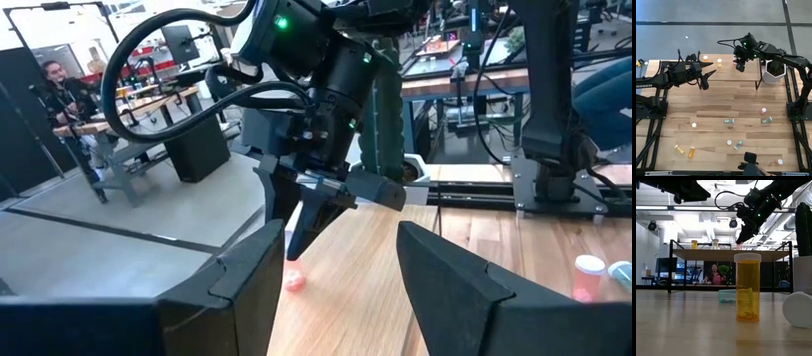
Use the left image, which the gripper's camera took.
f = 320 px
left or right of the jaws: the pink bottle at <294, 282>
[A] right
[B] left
B
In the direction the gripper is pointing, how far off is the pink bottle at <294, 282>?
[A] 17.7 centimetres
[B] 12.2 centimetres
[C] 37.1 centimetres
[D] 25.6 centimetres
A
